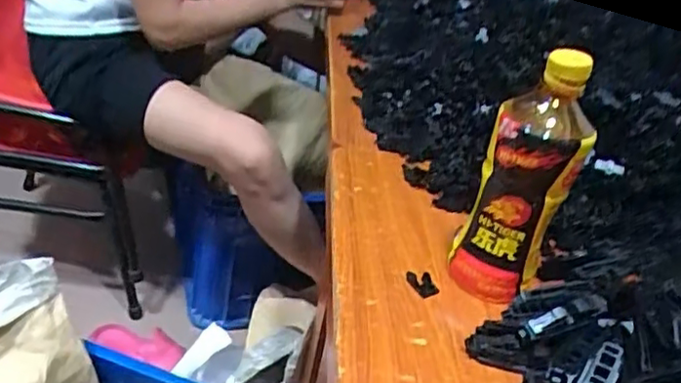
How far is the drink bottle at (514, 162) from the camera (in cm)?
49.6
